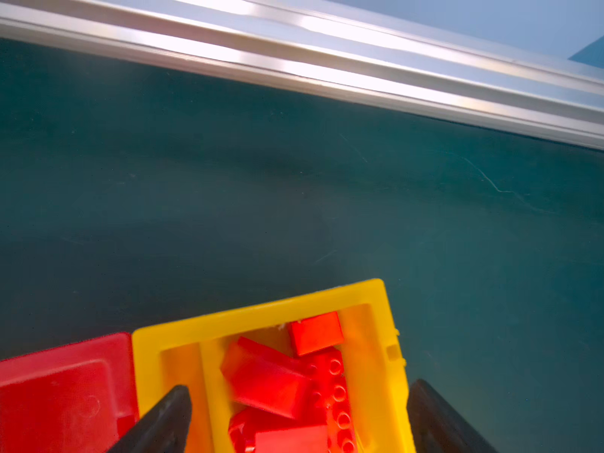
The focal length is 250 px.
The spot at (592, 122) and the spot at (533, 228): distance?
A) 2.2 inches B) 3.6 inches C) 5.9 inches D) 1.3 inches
B
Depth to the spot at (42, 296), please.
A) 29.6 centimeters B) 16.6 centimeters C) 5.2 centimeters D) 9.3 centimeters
B
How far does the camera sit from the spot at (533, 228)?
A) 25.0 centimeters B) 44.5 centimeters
A
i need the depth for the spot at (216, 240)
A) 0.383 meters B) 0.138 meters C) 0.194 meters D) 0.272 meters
C
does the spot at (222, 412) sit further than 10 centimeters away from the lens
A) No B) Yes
B
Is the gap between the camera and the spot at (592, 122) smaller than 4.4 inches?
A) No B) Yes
A
